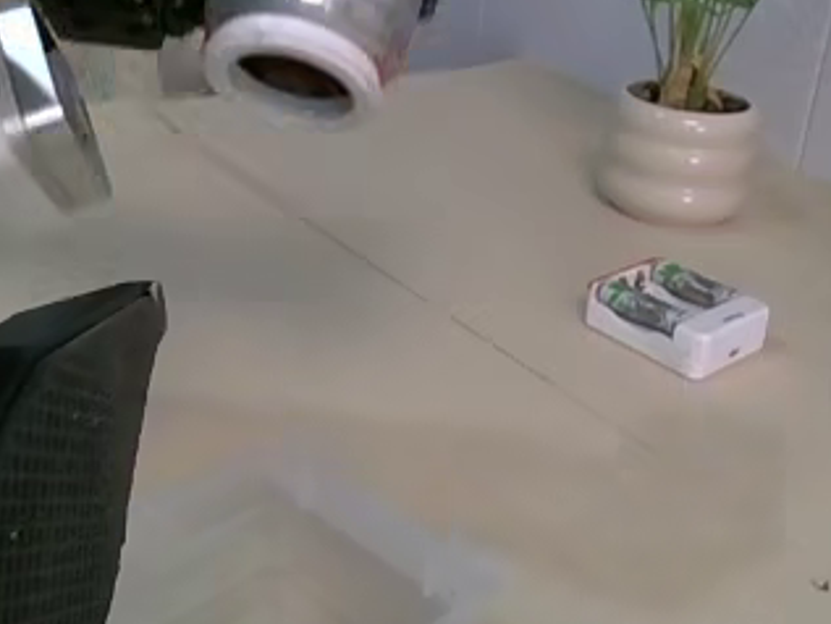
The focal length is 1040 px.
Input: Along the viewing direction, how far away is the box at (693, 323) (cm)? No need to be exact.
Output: 49 cm
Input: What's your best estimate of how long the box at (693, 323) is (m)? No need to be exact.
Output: 0.08 m
